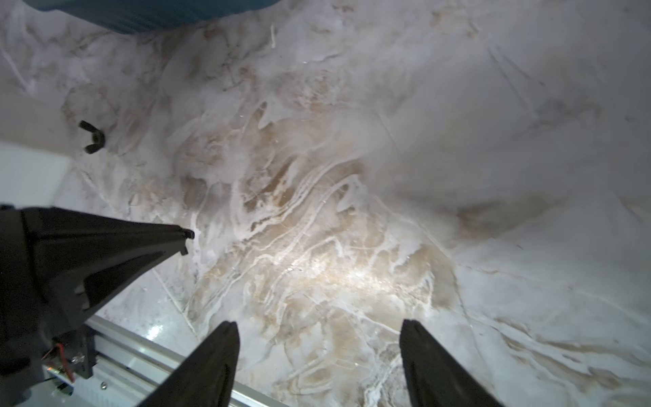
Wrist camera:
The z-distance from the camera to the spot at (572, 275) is 5.3 in.
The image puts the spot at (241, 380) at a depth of 9.1 in.
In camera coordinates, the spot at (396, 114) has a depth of 6.1 in.
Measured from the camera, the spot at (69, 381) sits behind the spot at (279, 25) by 6.1 in.
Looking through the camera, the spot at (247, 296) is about 8.5 in away.
